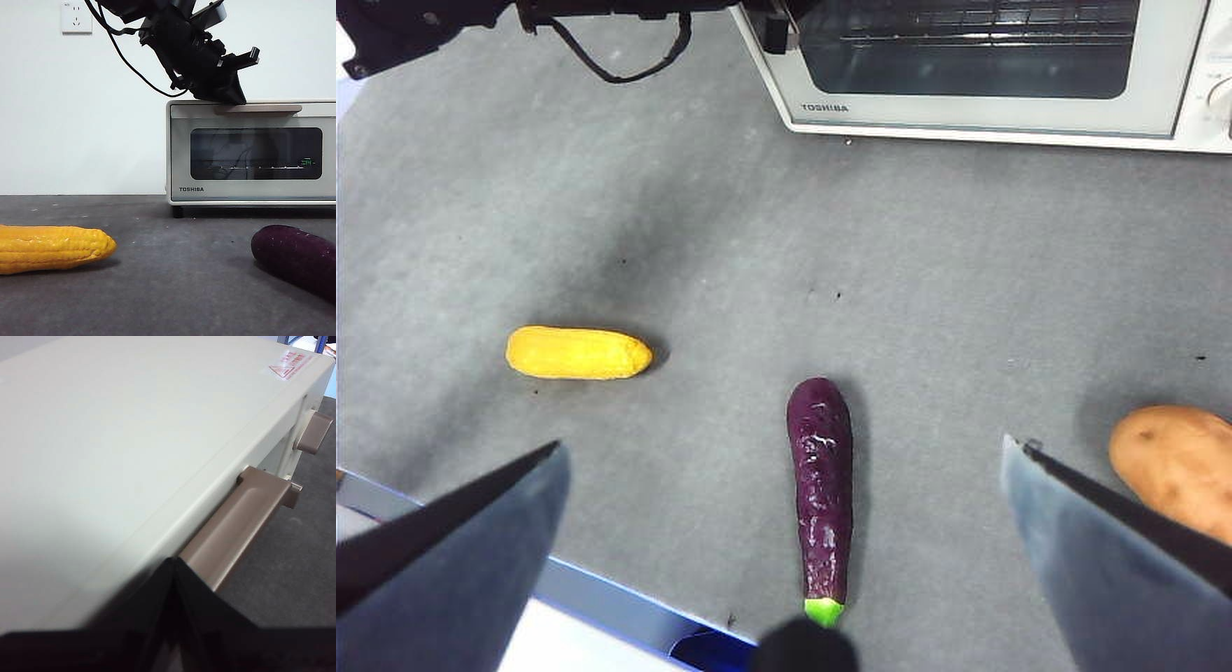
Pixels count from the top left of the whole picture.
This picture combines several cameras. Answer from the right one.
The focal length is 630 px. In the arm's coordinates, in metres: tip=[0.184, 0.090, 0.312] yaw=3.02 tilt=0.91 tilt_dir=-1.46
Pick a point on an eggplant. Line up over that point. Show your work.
Eggplant: at (822, 469)
Where the gripper would land: (924, 608)
Offset right in the picture ~ -0.055 m
Offset up in the picture ~ 0.079 m
Picture right, in the arm's axes = (cos(yaw), sin(yaw)) = (cos(3.02), sin(3.02)) = (-0.993, 0.121)
Picture up, in the arm's axes = (-sin(yaw), cos(yaw)) = (-0.121, -0.993)
Move = offset right * picture right + offset up * picture up = -0.055 * (-0.993, 0.121) + 0.079 * (-0.121, -0.993) = (0.045, -0.085) m
Target = tip + move = (0.184, 0.090) + (0.045, -0.085) = (0.229, 0.005) m
Distance to move = sqrt(0.045**2 + (-0.085)**2) = 0.096 m
Already lined up (within 0.02 m)? 0.096 >= 0.02, so no
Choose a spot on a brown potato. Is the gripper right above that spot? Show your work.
Brown potato: at (1176, 470)
Where the gripper would land: (924, 608)
Offset right in the picture ~ 0.141 m
Offset up in the picture ~ 0.059 m
Picture right, in the arm's axes = (cos(yaw), sin(yaw)) = (cos(3.02), sin(3.02)) = (-0.993, 0.121)
Picture up, in the arm's axes = (-sin(yaw), cos(yaw)) = (-0.121, -0.993)
Move = offset right * picture right + offset up * picture up = 0.141 * (-0.993, 0.121) + 0.059 * (-0.121, -0.993) = (-0.147, -0.042) m
Target = tip + move = (0.184, 0.090) + (-0.147, -0.042) = (0.037, 0.048) m
Distance to move = sqrt((-0.147)**2 + (-0.042)**2) = 0.153 m
Lined up (within 0.02 m)? 0.153 >= 0.02, so no
